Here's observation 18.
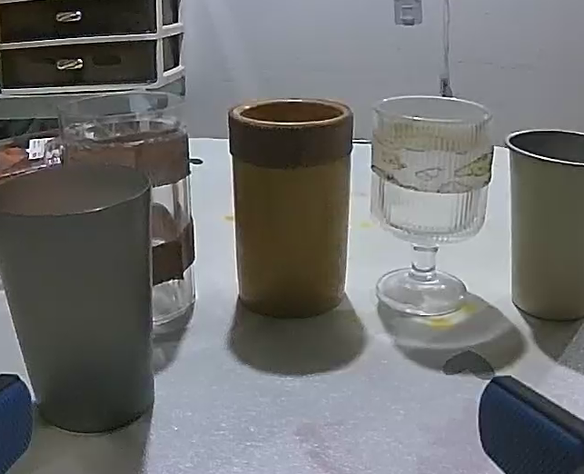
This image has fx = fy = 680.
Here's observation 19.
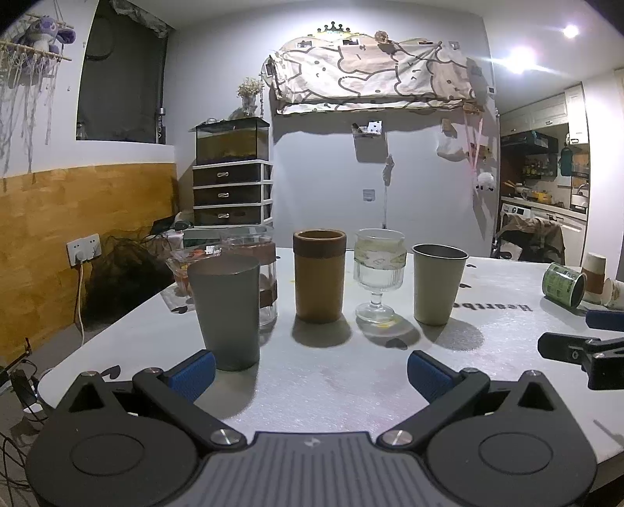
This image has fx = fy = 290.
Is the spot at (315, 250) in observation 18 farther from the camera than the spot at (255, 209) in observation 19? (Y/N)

N

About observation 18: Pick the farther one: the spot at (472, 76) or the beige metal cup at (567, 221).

the spot at (472, 76)

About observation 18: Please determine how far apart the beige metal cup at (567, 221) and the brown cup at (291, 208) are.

approximately 15.8 centimetres

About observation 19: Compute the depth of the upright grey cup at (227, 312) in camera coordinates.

approximately 27.0 centimetres

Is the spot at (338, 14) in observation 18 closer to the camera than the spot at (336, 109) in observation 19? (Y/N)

N

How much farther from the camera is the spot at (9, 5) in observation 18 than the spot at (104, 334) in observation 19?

80.6 centimetres

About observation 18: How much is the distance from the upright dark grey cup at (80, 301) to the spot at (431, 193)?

approximately 20.1 centimetres

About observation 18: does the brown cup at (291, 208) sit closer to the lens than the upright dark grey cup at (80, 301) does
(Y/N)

N

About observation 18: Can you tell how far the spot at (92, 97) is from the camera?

approximately 115.3 centimetres

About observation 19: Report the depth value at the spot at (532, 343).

approximately 31.8 centimetres

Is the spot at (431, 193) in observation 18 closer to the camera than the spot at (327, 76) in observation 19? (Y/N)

Y

